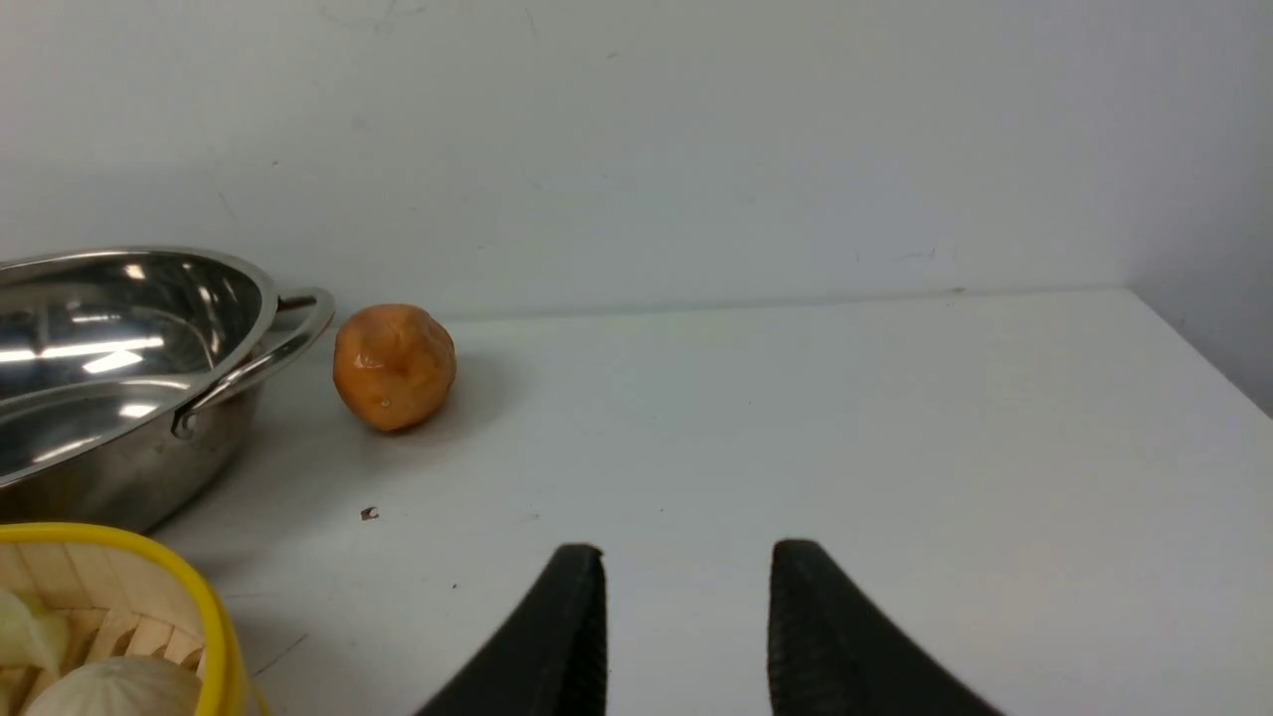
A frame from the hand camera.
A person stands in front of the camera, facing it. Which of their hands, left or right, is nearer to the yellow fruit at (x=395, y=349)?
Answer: right
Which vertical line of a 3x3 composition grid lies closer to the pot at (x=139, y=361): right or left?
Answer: left
